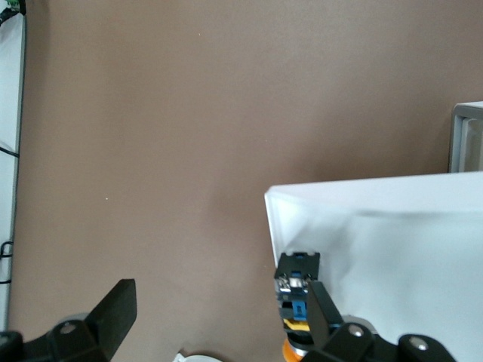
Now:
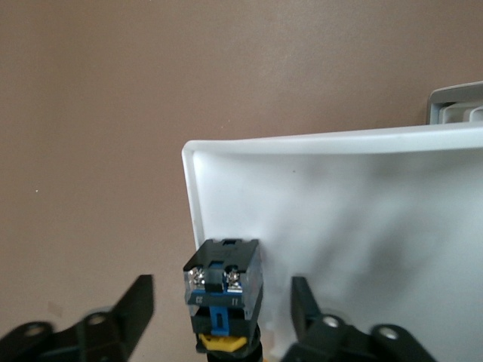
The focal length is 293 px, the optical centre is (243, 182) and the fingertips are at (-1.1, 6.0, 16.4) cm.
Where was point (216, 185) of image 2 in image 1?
[290, 216]
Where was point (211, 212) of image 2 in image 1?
[287, 232]
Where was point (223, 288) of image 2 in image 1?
[302, 289]
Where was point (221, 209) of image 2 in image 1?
[294, 230]
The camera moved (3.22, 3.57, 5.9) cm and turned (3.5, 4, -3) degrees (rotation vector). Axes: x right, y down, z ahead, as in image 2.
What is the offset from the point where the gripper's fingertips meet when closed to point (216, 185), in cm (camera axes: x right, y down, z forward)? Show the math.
Match in image 1: (290, 216)
Lens distortion: small
With the camera's turn undone = (290, 216) rotated by (-3.5, -4, 3) degrees = (267, 236)
Shift in x = 267 − 216 = 51 px
Pixels from centre = 267 − 243 = 24 px
Depth = (focal length × move right − pixels from centre × move ahead) ÷ shift = (293 × 3.22 − 24 × 5.9) ÷ 51 = (943.46 − 141.6) ÷ 51 = 801.86 ÷ 51 = 15.7 cm
Right of the camera = (x − centre x) × depth ÷ focal length = (216 − 243) × 15.7 ÷ 293 = -1.4 cm
Down from the camera = (y − centre y) × depth ÷ focal length = (185 − 182) × 15.7 ÷ 293 = 0.2 cm
Offset = (right, down, depth) − fingertips = (-1.4, 0.2, 15.7) − (-1.1, 6.0, 16.4) = (-0.3, -5.8, -0.7) cm
Between the fingers? no
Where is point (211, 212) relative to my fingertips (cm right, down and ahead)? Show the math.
Match in image 1: (287, 232)
Lens distortion: small
With the camera's turn undone = (287, 232) rotated by (-3.5, -4, 3) degrees = (264, 252)
Shift in x = 264 − 211 = 53 px
Pixels from centre = 264 − 243 = 21 px
Depth = (focal length × move right − pixels from centre × move ahead) ÷ shift = (293 × 3.22 − 21 × 5.9) ÷ 53 = (943.46 − 123.9) ÷ 53 = 819.56 ÷ 53 = 15.5 cm
Right of the camera = (x − centre x) × depth ÷ focal length = (211 − 243) × 15.5 ÷ 293 = -1.7 cm
Down from the camera = (y − centre y) × depth ÷ focal length = (212 − 182) × 15.5 ÷ 293 = 1.6 cm
Offset = (right, down, depth) − fingertips = (-1.7, 1.6, 15.5) − (-1.1, 6.0, 16.4) = (-0.6, -4.4, -0.9) cm
Between the fingers? no
